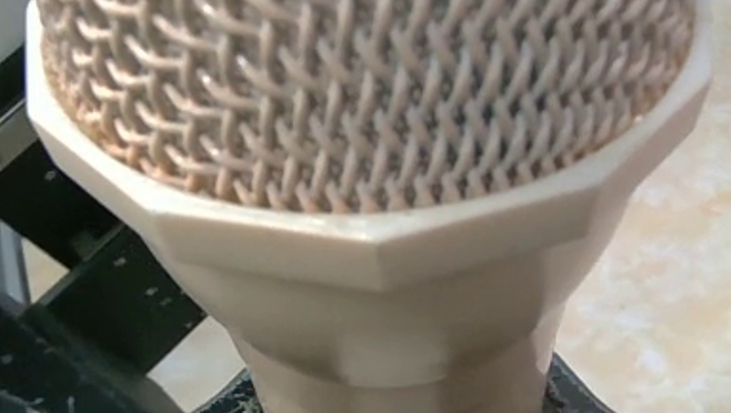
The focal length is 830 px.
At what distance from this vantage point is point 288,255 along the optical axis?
6.6cm

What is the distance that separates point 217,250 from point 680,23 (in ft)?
0.141

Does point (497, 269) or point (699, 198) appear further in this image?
point (699, 198)

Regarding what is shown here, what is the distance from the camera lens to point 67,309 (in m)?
0.233

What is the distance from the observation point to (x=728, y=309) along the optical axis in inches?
19.28

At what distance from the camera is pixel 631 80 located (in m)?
0.066

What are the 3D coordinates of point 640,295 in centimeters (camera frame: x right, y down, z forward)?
(17.8, 5.8, 51.8)

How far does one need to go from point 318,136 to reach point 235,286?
0.68 inches

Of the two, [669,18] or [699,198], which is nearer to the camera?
[669,18]

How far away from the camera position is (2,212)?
0.729 ft

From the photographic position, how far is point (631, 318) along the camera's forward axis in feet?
1.663

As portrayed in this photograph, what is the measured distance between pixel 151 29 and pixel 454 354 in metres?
0.039

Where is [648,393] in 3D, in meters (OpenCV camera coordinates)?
(0.165, 0.109, 0.464)

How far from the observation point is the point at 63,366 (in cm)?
20.8

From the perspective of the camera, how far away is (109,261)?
0.236 meters

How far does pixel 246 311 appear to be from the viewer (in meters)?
0.074

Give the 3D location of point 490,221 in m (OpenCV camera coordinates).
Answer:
(0.010, 0.001, 0.064)

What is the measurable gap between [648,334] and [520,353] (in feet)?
1.455

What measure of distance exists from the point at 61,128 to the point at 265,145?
21mm

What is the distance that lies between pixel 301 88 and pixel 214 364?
54.8 cm

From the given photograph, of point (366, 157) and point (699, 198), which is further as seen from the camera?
point (699, 198)
